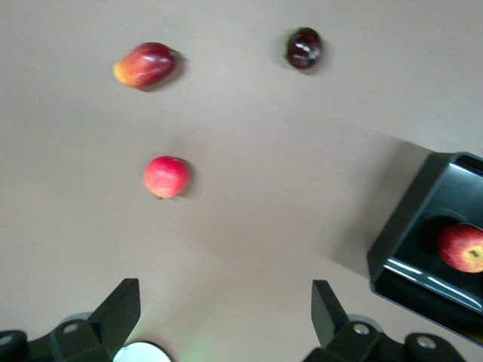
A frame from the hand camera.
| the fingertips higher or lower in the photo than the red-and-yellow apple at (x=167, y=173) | Lower. |
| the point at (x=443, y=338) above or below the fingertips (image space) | Below. |
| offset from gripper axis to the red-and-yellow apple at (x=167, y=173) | Left: 13.0 centimeters, then up: 4.9 centimeters. |
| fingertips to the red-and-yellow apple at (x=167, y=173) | 39.7 centimeters. |
